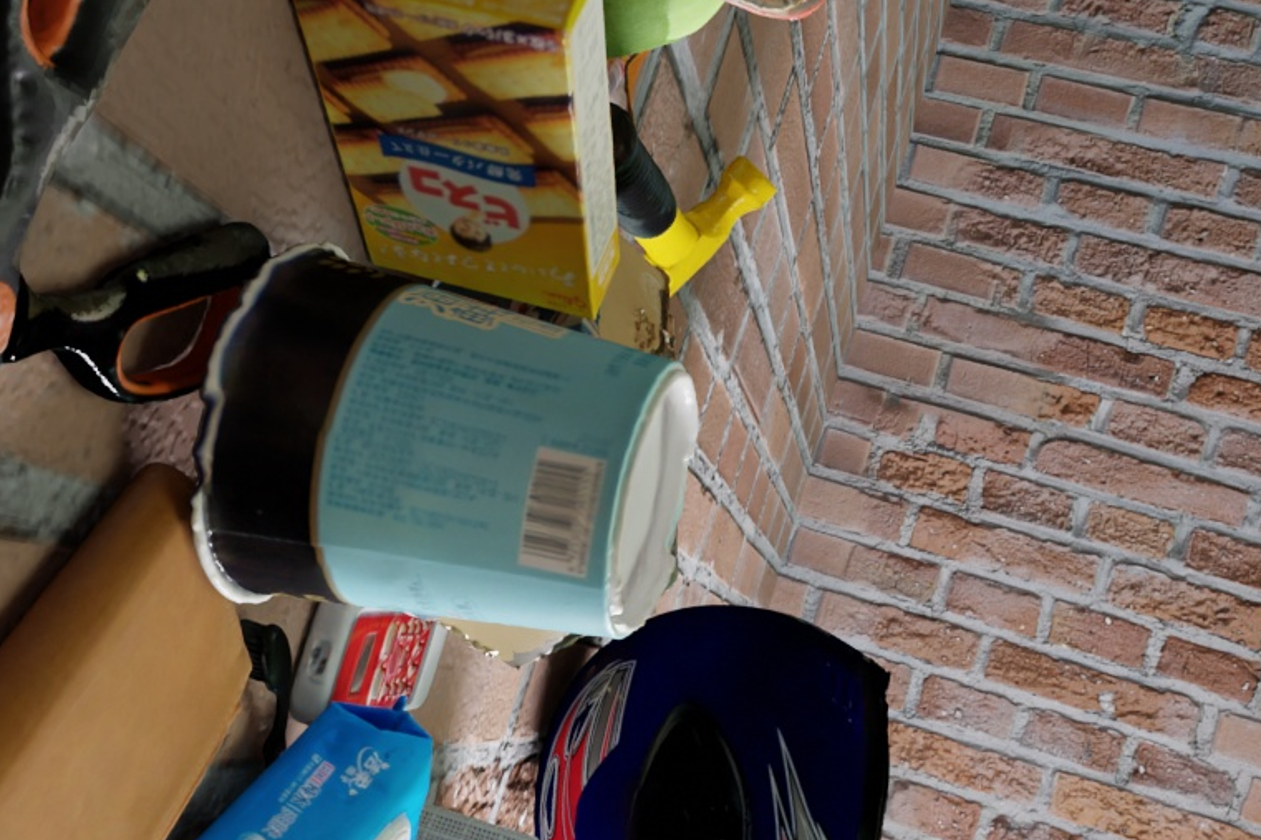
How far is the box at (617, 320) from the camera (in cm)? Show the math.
Opposite edges: (664, 275), (491, 654)
Actual size: about 15.3 cm
Size in pixels = sqrt((664 - 491)^2 + (654 - 275)^2) = 417 px
Focal length: about 1520 px
Distance from the camera = focal length * actual size / size in pixels = 1520 * 15.3 / 417 = 55.8 cm
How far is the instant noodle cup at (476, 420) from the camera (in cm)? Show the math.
Opposite edges: (197, 443), (696, 443)
Actual size: about 14.4 cm
Size in pixels = 696 - 197 = 499 px
Distance from the camera = focal length * actual size / size in pixels = 1520 * 14.4 / 499 = 43.9 cm
